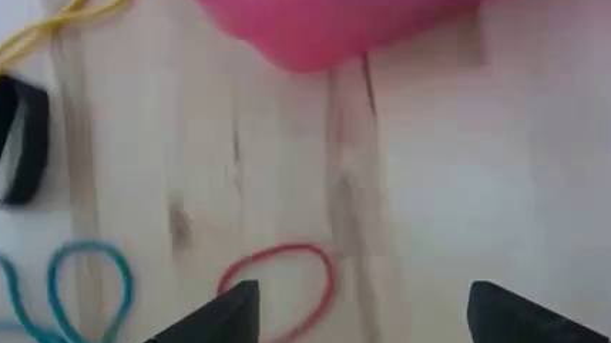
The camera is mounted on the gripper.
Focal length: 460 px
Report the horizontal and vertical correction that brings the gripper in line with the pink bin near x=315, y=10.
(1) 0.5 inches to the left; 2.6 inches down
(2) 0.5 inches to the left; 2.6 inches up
2
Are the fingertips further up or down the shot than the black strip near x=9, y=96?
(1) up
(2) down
2
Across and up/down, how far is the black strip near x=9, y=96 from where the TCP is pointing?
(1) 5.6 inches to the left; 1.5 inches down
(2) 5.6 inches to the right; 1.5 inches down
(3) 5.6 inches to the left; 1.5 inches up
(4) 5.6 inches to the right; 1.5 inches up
3
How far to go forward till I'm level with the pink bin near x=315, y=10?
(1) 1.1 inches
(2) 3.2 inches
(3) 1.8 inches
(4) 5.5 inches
3
